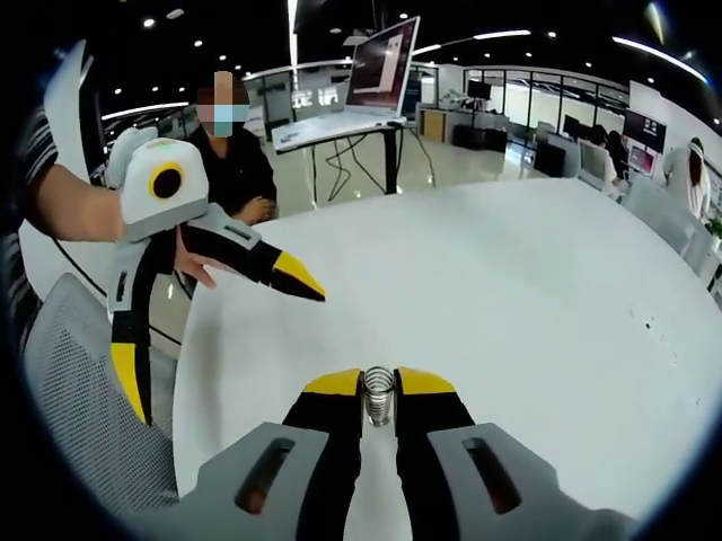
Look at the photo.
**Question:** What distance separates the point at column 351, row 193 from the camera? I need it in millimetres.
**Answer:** I'd say 2445 mm.

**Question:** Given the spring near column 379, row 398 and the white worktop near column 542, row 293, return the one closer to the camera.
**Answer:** The spring.

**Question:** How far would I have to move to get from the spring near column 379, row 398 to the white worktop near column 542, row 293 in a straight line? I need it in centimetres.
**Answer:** Roughly 25.0 cm in a straight line.

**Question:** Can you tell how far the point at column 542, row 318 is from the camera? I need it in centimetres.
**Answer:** I'd say 21.2 cm.

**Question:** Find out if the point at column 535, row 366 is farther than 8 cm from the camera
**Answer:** yes

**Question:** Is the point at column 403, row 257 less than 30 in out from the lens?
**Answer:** yes

